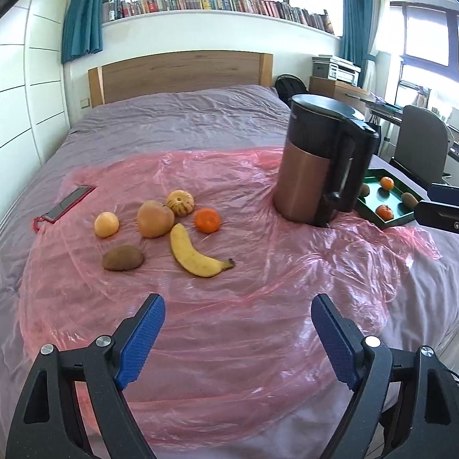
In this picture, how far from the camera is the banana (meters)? Approx. 0.316 m
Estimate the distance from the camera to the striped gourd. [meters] Approx. 0.406 m
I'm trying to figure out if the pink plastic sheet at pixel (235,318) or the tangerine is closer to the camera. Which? The pink plastic sheet
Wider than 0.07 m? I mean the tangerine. No
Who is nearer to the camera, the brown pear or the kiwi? The kiwi
